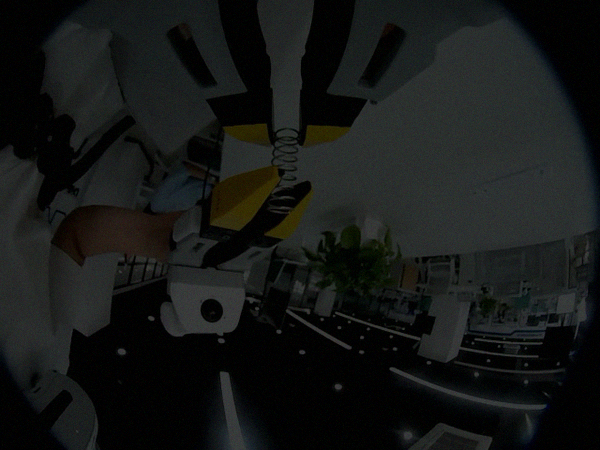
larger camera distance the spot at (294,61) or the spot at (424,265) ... the spot at (424,265)
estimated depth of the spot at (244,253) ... 17.6 cm
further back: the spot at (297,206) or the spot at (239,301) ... the spot at (239,301)
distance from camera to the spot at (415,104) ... 22.6 cm
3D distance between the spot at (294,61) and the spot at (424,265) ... 340.0 cm
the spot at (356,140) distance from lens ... 36.4 cm
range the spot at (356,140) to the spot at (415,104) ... 15.4 cm
